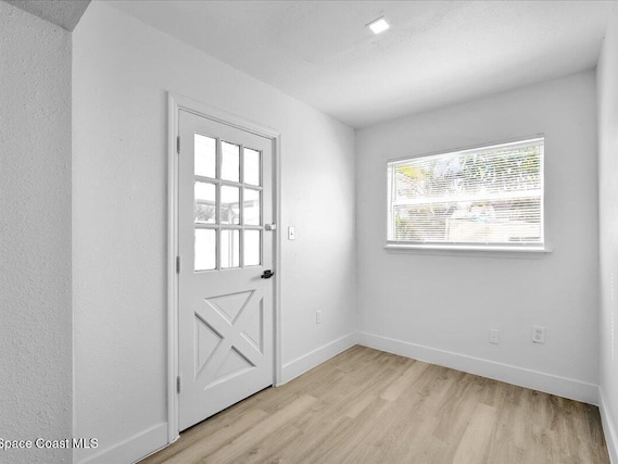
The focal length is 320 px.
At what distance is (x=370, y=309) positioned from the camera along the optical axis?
11.7ft

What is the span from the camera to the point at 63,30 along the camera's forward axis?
4.19 ft

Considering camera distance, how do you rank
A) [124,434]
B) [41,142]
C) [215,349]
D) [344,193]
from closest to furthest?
[41,142] → [124,434] → [215,349] → [344,193]

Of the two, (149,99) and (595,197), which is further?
(595,197)

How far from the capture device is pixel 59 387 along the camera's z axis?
124 cm

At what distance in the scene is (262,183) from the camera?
257 cm

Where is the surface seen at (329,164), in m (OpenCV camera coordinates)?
(0.21, -0.70, 3.32)

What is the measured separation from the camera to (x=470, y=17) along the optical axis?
5.99 feet

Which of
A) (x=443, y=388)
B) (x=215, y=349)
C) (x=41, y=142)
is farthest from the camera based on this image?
(x=443, y=388)

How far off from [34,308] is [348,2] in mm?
2026

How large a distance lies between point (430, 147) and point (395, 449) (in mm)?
2544

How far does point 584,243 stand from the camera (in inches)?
96.3

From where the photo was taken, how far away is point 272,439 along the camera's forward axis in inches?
77.3

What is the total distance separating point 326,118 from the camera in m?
3.28

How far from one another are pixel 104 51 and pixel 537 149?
3123 millimetres

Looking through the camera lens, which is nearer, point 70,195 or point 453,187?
point 70,195

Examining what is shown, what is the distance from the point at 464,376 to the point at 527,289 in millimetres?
926

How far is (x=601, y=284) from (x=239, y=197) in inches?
103

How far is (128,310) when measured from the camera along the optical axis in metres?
1.74

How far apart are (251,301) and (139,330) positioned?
871mm

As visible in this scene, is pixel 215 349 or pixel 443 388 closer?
pixel 215 349

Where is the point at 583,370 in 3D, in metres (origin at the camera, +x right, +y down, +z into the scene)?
(2.04, 1.03, 2.45)

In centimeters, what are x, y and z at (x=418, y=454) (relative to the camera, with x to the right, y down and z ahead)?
(63, 128, 186)
